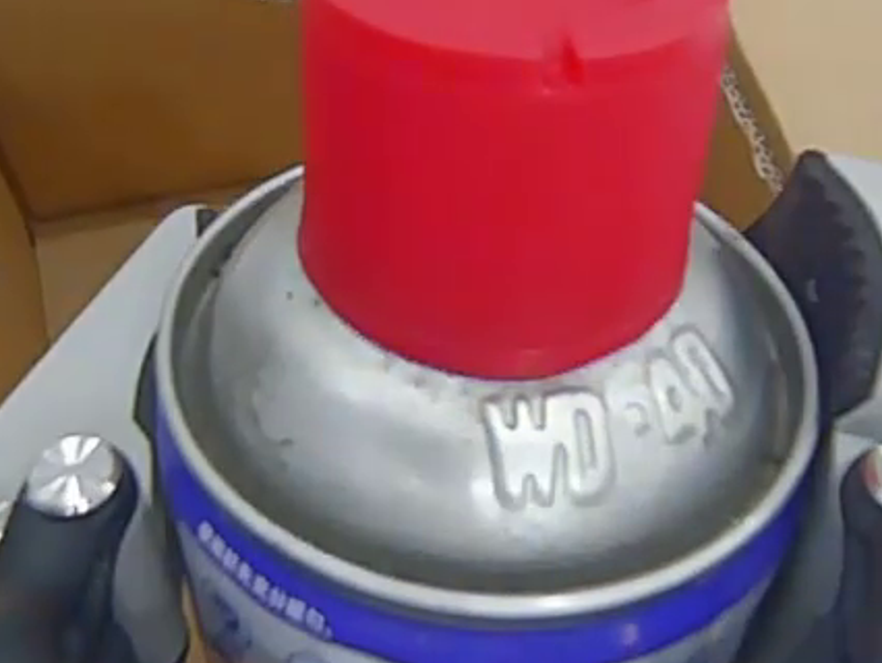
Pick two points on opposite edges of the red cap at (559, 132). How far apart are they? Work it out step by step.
Physical size ~ 3.3 cm
Opposite edges: (306, 131), (711, 134)
Apparent size = sqrt((711 - 306)**2 + (134 - 131)**2) = 405 px
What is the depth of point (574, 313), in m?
0.081
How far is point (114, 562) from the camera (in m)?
0.086
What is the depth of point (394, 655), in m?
0.079
